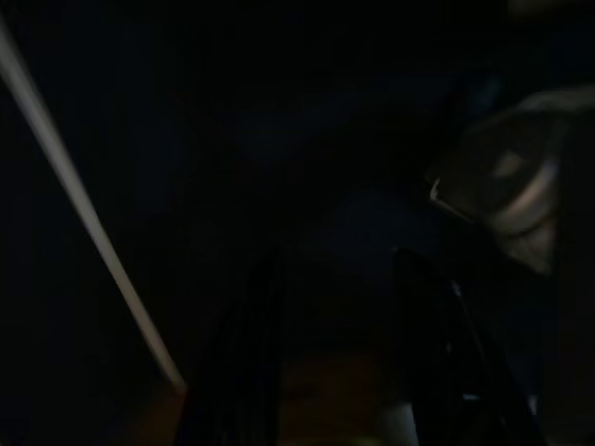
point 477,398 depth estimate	6.7 centimetres
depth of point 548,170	24.3 centimetres
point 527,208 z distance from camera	24.8 centimetres
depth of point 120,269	72.4 centimetres
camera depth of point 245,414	7.0 centimetres
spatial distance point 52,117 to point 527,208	62.1 centimetres
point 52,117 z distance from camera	61.5 centimetres
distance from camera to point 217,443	6.5 centimetres
